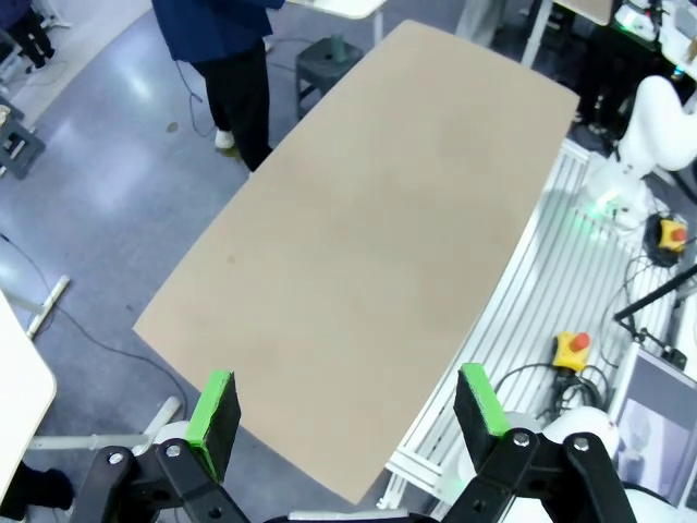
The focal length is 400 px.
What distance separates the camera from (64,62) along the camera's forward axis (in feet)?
8.811

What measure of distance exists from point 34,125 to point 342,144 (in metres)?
3.116

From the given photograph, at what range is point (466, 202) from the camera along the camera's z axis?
84.5 centimetres

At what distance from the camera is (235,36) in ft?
3.550

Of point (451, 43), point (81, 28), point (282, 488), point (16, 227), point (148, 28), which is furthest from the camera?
point (81, 28)

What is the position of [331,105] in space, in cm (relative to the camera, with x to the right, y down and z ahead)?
(-4.1, -42.5, 97.0)

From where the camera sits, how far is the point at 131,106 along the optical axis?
2288 millimetres

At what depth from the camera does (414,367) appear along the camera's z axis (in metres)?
0.727

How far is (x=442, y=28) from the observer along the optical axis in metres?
2.336

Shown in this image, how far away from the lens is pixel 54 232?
1973 millimetres

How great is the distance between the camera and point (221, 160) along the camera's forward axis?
6.663ft

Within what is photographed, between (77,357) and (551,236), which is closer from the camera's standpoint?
(551,236)

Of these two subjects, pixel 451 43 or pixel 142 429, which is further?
pixel 142 429

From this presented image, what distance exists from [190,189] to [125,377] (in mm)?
1030

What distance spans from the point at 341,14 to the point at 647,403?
4.823ft

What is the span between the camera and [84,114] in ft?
7.655

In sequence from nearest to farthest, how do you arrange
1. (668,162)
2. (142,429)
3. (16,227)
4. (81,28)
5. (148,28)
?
(668,162) < (142,429) < (16,227) < (148,28) < (81,28)

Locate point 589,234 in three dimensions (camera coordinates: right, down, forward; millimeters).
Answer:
(669, -93, 948)

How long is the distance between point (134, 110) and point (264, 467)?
7.644 ft

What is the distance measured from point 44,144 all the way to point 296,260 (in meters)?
2.817

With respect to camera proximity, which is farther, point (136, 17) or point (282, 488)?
point (136, 17)

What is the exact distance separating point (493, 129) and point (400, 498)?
123.3 cm

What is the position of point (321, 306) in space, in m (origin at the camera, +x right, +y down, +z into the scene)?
(-0.050, 0.076, 0.782)
